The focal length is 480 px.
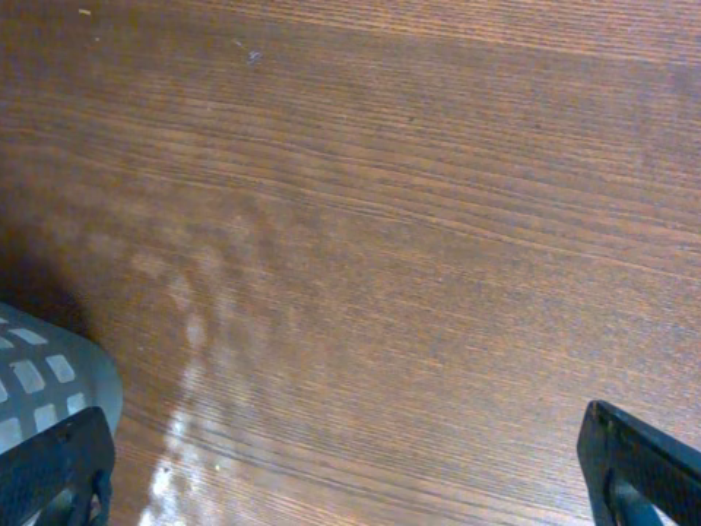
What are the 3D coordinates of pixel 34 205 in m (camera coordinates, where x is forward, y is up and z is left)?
(0.324, 0.040, 0.218)

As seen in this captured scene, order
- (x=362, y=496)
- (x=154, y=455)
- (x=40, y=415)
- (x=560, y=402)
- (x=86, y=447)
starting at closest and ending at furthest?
(x=86, y=447), (x=40, y=415), (x=560, y=402), (x=362, y=496), (x=154, y=455)

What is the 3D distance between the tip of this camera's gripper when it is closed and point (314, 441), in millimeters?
203

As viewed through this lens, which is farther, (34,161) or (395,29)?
(34,161)

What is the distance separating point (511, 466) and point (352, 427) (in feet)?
0.30

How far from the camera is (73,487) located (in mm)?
83

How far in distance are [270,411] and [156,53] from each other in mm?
238

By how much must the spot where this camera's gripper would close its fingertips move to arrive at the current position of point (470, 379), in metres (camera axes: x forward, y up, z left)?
(0.168, -0.031, -0.068)

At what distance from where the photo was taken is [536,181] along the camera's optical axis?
0.25 m

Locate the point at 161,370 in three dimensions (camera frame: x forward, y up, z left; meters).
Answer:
(0.305, -0.069, 0.122)

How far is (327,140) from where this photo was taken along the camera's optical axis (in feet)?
0.92

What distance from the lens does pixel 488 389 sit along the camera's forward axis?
261 millimetres

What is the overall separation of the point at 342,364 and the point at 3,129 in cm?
28.8

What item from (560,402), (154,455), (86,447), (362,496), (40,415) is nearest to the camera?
(86,447)

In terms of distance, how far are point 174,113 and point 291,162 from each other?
0.281 feet

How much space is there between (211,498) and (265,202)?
190 mm

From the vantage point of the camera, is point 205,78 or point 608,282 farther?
point 205,78

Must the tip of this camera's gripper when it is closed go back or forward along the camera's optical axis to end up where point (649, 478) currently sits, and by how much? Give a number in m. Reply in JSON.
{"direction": "back", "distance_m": 0.021}

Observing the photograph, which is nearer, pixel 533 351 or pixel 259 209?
pixel 533 351

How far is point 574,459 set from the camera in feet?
0.83

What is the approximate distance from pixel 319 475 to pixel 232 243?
0.15 meters

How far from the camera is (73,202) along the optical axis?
31.7 cm

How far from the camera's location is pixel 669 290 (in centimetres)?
24.1

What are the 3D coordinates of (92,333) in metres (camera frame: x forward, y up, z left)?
(0.315, -0.047, 0.173)

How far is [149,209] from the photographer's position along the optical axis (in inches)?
11.98

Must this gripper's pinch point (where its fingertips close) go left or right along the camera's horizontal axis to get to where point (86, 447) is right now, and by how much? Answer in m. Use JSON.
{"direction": "left", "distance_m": 0.047}

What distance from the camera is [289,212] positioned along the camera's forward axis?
0.933 ft
